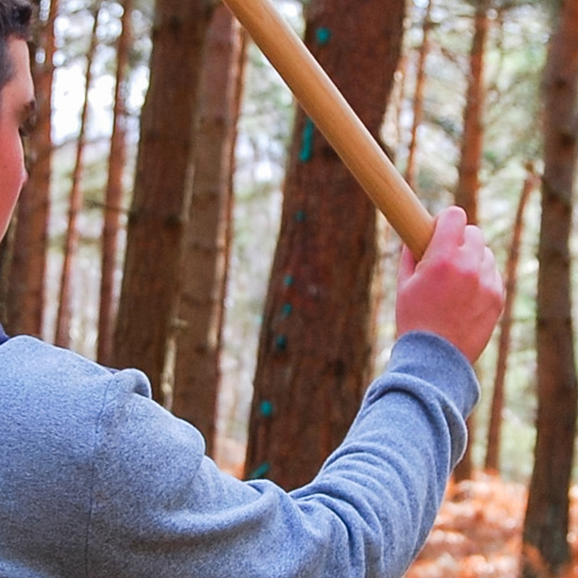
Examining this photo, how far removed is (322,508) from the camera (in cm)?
140

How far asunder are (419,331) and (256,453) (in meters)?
3.83

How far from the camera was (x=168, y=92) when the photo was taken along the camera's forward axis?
740 cm

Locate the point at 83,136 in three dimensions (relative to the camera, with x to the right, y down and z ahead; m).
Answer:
(-2.91, -2.16, 20.14)

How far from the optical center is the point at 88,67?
20.4 metres

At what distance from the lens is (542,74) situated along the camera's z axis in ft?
66.6

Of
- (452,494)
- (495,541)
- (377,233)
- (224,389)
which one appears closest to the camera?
(377,233)

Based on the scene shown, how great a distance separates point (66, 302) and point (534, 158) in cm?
788

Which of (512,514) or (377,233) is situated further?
(512,514)

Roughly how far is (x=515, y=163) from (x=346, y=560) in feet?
69.2

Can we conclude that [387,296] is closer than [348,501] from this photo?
No

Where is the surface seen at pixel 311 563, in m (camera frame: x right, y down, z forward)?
(0.02, 0.26, 1.35)

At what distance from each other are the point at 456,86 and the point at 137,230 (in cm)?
2024

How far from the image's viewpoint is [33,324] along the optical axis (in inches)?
680

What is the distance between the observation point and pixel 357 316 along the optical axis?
5330 mm

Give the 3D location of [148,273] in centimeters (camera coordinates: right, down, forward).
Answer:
(-73, -8, 736)

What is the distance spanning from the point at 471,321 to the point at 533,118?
1998cm

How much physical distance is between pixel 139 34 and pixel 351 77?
15556 mm

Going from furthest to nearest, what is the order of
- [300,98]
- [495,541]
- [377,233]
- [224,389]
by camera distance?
[224,389]
[495,541]
[377,233]
[300,98]

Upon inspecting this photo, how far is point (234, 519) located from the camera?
1.32 metres

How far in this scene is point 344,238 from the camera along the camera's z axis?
5.30 m

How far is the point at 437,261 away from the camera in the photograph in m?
1.63

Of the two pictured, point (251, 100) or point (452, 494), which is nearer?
point (452, 494)
